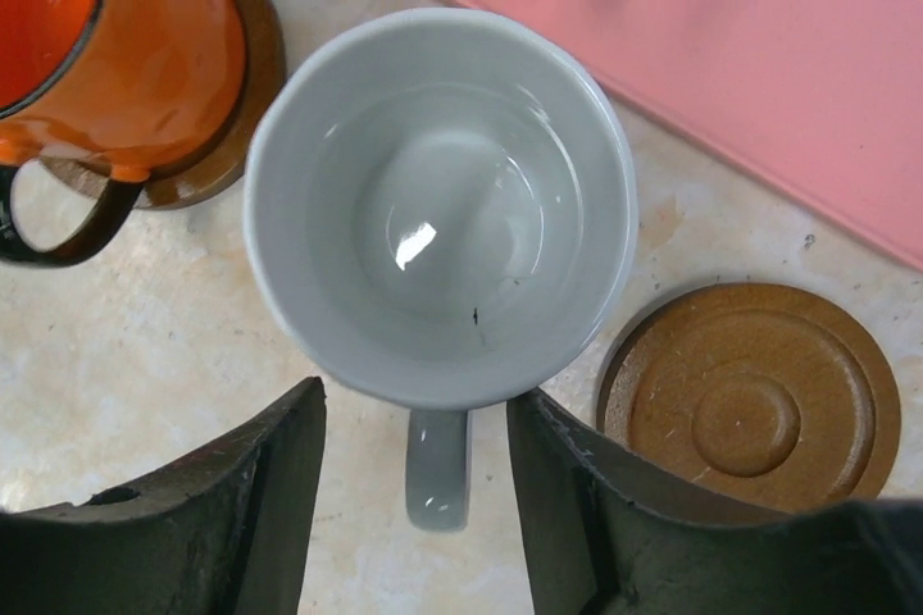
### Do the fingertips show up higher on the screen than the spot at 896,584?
yes

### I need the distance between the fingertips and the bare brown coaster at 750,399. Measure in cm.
14.1

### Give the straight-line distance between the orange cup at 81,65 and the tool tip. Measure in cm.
11.2

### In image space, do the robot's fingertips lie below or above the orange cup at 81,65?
below

